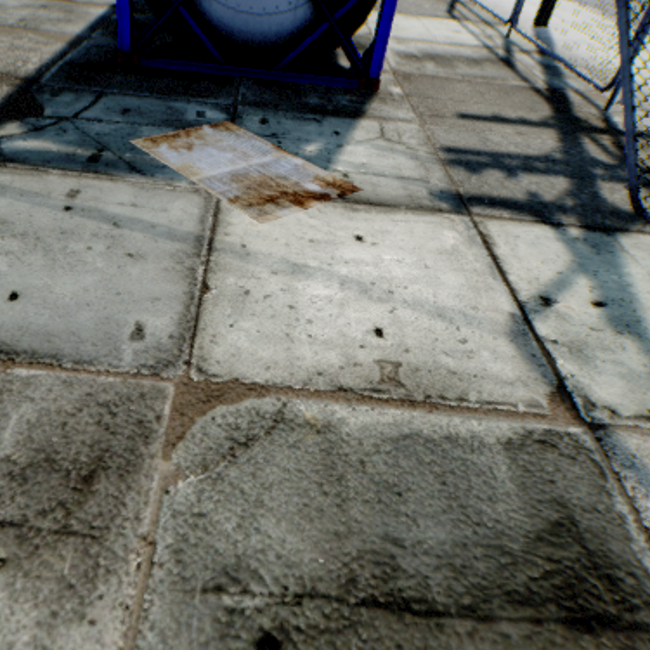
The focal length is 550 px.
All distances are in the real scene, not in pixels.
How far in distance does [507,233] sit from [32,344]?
10.9 ft

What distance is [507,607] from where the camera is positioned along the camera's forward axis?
6.37 ft

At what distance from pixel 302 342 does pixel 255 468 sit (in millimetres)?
866

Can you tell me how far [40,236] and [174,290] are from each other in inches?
38.6

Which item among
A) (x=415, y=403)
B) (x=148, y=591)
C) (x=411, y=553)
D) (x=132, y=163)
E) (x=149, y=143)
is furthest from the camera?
(x=149, y=143)

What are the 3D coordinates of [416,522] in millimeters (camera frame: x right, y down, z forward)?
(340, 762, 2141)

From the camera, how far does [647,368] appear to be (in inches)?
128

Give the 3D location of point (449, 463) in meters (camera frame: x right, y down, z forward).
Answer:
(0.51, 0.60, 2.42)

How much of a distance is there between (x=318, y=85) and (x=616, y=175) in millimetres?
3182

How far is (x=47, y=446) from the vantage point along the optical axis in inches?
80.9

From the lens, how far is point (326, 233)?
386 centimetres

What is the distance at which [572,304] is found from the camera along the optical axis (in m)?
3.65

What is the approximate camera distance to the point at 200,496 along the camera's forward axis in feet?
6.64

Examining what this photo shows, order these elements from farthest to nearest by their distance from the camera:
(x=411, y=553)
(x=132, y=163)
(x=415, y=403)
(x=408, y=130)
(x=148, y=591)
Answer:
(x=408, y=130), (x=132, y=163), (x=415, y=403), (x=411, y=553), (x=148, y=591)

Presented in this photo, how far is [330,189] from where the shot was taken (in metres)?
4.42

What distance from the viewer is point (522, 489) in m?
2.38

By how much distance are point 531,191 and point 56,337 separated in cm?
400

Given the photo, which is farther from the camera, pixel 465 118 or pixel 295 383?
pixel 465 118

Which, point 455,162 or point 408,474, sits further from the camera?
point 455,162

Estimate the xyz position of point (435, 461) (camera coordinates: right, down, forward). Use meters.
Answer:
(0.45, 0.59, 2.41)

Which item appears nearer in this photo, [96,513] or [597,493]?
[96,513]

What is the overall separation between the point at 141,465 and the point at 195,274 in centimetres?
140

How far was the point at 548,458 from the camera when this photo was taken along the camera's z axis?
2.56 m
